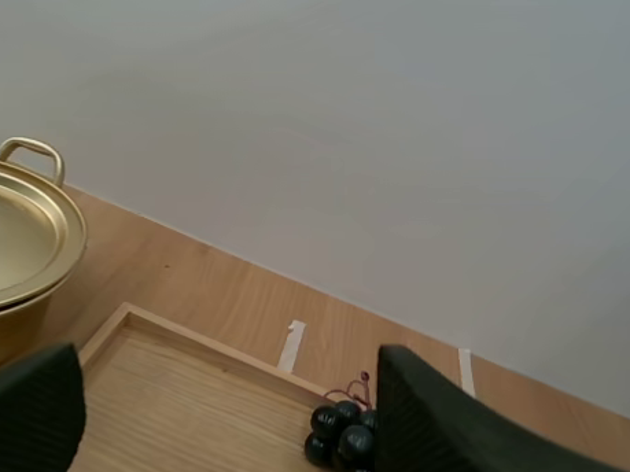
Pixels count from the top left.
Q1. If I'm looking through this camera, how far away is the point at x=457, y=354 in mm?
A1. 527

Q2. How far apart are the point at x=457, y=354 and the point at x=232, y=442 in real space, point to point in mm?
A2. 268

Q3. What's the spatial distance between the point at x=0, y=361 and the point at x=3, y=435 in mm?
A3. 288

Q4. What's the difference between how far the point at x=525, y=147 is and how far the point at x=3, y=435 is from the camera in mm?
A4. 350

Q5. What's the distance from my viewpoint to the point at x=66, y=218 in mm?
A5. 359

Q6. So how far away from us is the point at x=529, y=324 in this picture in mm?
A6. 513

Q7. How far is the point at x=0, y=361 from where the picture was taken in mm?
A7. 328

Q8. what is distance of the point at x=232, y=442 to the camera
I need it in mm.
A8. 340

